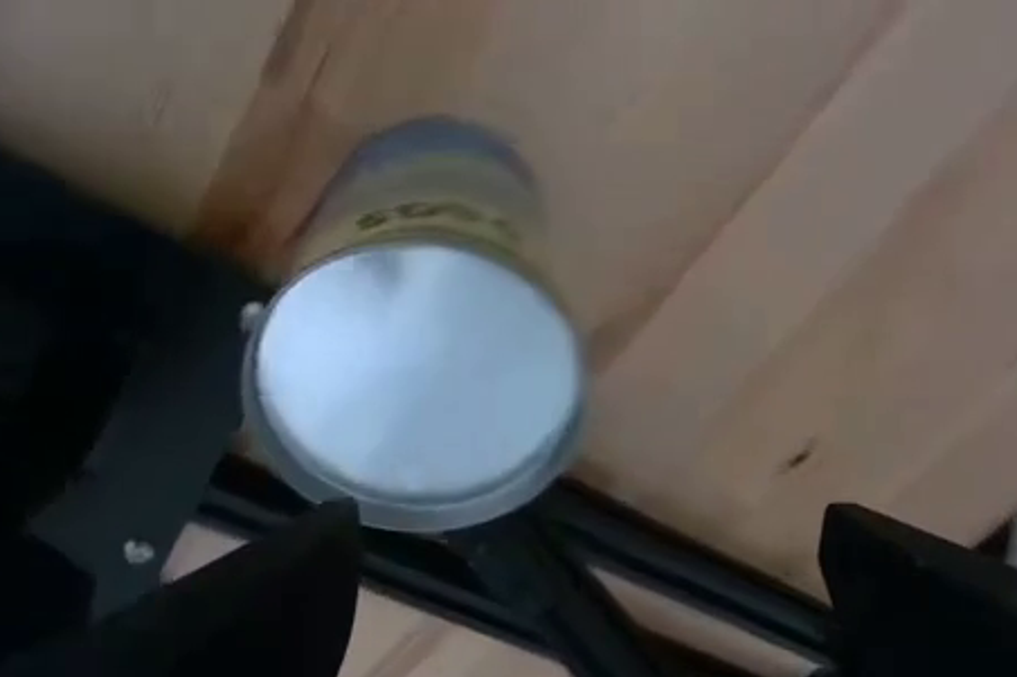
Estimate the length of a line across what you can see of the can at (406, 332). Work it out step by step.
Physical span ≈ 6.6 cm
Edges: (243, 377), (555, 292)
Span in pixels = √((555 - 243)² + (377 - 292)²) = 323 px
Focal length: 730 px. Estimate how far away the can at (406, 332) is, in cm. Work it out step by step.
Depth = focal length × physical span / span in pixels = 730 × 6.6 / 323 = 14.9 cm
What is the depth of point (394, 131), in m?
0.209
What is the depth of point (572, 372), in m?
0.147
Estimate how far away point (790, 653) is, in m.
0.360
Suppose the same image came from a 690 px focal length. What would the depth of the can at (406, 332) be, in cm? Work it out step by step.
Depth = focal length × physical span / span in pixels = 690 × 6.6 / 323 = 14.1 cm
